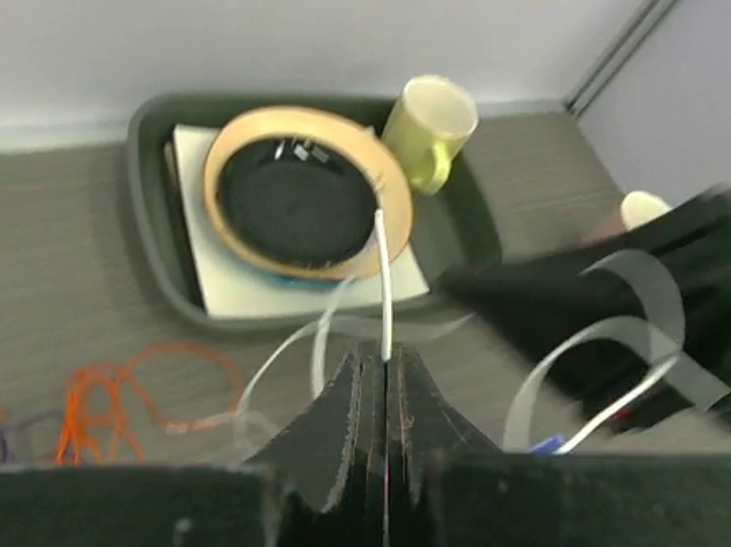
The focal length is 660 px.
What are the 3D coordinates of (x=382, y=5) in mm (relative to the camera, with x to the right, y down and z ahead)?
(18, -277, 674)

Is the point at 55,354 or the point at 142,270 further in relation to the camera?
the point at 142,270

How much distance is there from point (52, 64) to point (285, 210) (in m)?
0.238

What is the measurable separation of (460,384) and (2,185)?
45.3cm

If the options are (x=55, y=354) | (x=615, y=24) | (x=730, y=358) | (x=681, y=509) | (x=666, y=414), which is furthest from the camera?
(x=615, y=24)

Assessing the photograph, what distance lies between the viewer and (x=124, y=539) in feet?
0.105

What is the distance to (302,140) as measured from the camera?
2.080 ft

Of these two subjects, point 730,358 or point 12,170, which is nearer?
point 730,358

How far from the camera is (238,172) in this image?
59.7cm

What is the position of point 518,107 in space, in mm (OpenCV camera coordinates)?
(218, -236, 916)

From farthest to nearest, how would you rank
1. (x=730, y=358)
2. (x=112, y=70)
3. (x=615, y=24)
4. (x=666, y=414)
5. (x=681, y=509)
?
(x=615, y=24) → (x=112, y=70) → (x=666, y=414) → (x=730, y=358) → (x=681, y=509)

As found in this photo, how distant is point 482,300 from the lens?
286 mm

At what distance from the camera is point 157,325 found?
1.850 ft

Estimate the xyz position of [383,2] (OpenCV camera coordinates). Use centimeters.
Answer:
(2.0, -27.9, 67.1)

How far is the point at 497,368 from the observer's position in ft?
2.168

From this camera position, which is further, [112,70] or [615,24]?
[615,24]

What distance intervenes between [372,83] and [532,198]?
24.4 centimetres

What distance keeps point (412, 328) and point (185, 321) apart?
216 millimetres

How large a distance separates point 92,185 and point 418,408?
0.584m

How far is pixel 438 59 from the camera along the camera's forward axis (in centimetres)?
78.5

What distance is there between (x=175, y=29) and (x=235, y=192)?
162 mm

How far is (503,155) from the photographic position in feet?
2.759

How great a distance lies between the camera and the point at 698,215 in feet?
0.807
